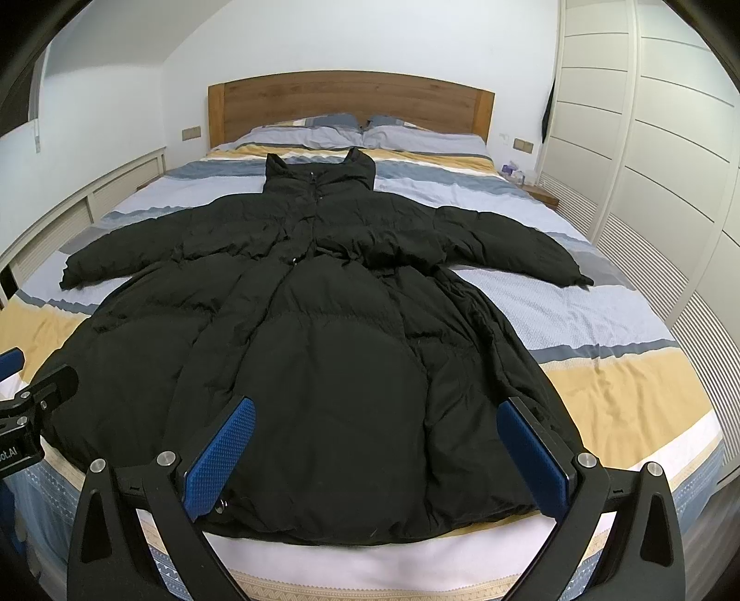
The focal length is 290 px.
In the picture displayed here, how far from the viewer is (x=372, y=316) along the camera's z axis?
282 mm

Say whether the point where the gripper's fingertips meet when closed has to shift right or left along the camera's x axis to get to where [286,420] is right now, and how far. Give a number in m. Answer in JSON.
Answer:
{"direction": "left", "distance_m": 0.064}

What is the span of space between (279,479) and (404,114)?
6.314 feet

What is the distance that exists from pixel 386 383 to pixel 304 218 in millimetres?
434

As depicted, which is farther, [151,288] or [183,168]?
[183,168]

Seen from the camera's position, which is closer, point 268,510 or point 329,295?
point 268,510

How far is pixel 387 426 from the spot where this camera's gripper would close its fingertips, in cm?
8.7

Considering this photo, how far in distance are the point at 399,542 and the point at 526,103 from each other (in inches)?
90.63

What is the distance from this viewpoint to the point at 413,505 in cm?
17.1

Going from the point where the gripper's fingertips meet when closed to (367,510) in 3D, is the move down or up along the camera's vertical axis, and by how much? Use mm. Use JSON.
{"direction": "down", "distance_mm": 91}

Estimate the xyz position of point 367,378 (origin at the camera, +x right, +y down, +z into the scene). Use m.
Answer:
(-0.006, 0.051, 0.226)

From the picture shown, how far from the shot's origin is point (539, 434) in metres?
0.075

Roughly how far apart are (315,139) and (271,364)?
4.911 feet

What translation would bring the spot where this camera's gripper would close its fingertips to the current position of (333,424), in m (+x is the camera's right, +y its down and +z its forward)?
(-0.030, 0.042, 0.063)

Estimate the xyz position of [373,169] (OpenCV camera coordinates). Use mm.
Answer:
(-2, -399, 715)

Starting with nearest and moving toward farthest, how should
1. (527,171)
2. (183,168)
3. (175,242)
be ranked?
(175,242) < (183,168) < (527,171)

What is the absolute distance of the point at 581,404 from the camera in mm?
276

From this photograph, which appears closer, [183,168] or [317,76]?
[183,168]

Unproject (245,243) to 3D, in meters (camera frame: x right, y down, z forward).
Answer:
(-0.201, -0.111, 0.404)

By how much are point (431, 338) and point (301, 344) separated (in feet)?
0.444

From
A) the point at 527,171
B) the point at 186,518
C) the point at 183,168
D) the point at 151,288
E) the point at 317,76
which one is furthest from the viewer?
the point at 527,171

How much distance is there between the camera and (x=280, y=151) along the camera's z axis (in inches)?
47.98

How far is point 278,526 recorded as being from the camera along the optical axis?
142 millimetres

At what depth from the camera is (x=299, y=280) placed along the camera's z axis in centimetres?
30.2

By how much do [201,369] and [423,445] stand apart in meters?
0.188

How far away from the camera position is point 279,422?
184 mm

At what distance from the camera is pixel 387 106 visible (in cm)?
144.3
